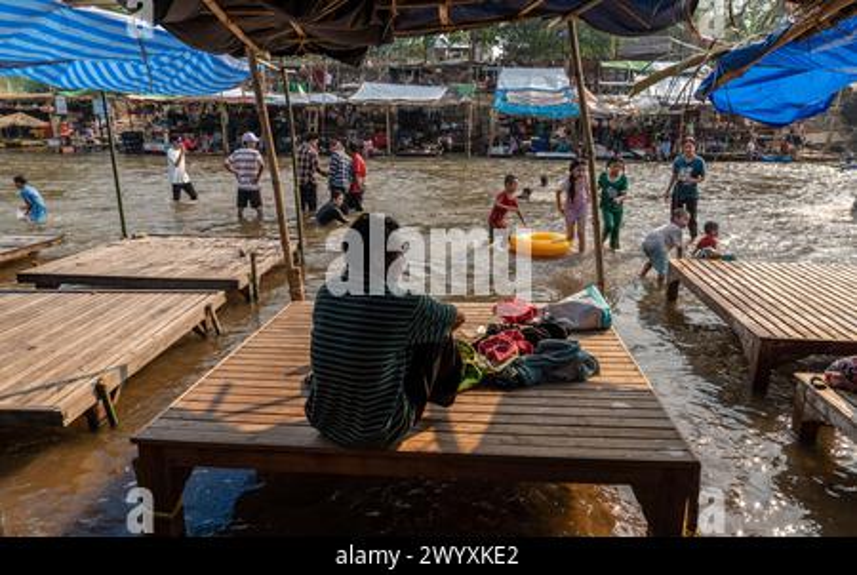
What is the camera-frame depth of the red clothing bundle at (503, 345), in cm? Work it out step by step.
Edges: (482, 356), (524, 336)
True size parallel to the image plane ≈ 31.5 cm
Size in pixels = √((524 − 482)² + (356 − 336)²) = 47 px
Focal length ≈ 660 px
Depth = focal length × true size / size in pixels = 660 × 31.5 / 47 = 442.3 cm
